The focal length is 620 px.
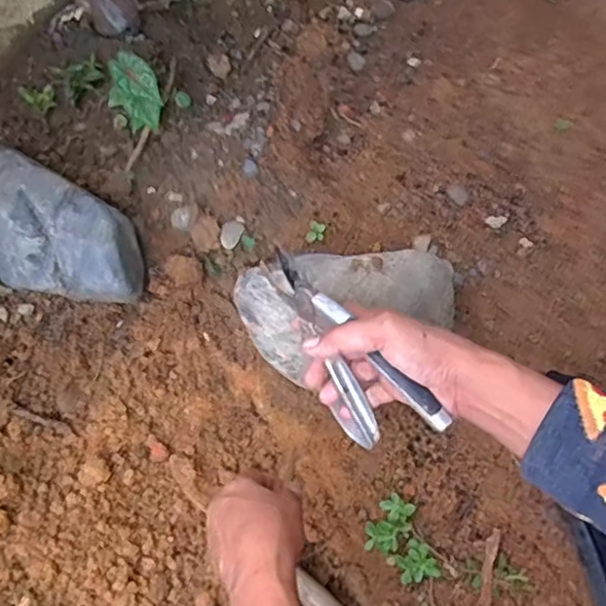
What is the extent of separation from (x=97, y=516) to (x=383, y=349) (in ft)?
1.094

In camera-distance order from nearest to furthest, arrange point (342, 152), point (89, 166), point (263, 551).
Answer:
point (263, 551) → point (89, 166) → point (342, 152)

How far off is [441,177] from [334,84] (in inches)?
6.92

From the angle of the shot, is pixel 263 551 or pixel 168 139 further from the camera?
pixel 168 139

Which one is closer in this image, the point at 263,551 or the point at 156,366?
the point at 263,551

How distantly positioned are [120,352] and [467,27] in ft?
1.998

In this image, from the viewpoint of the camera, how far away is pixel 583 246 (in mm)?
718

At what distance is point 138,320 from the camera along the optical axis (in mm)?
682

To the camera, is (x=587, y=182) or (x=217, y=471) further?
(x=587, y=182)

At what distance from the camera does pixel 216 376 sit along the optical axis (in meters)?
0.682

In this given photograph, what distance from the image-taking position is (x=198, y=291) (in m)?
0.664

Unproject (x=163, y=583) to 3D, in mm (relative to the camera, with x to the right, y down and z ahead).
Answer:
(-125, 250, 554)

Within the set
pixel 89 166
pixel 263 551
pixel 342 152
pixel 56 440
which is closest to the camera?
pixel 263 551

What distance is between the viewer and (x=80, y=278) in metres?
0.580

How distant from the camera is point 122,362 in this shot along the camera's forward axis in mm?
671

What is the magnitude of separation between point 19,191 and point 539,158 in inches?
23.17

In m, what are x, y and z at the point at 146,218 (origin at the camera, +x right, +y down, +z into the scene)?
(-0.173, -0.093, 0.678)

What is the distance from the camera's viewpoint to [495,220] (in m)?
0.712

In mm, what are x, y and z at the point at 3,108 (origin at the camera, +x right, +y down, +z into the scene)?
(-351, -228, 714)

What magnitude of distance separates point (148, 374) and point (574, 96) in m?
0.625

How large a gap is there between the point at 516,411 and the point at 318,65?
1.758 feet

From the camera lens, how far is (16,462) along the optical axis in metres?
0.592

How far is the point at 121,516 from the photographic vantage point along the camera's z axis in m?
0.582
